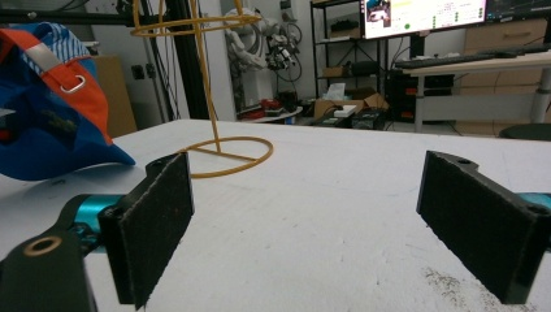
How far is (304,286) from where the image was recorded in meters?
0.171

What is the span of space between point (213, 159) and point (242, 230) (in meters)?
0.195

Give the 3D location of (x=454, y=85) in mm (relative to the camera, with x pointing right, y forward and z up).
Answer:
(1455, 2264, 580)

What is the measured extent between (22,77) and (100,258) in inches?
8.47

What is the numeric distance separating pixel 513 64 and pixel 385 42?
180.0 cm

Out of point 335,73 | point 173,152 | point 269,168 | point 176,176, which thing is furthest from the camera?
point 335,73

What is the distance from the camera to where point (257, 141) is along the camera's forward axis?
18.53 inches

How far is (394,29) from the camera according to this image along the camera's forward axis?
157.6cm

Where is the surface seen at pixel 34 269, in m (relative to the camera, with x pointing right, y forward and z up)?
(-0.045, 0.053, -0.021)

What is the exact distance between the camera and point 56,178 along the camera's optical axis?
396 millimetres

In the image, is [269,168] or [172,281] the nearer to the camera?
[172,281]

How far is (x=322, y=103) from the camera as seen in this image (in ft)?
7.254

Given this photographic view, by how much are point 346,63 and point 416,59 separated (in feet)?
4.974

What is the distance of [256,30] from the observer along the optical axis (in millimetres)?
2818

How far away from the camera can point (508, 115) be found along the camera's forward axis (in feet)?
5.195

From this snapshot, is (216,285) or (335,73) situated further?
(335,73)

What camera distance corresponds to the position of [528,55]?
1.277 m

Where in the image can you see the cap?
(52, 98)
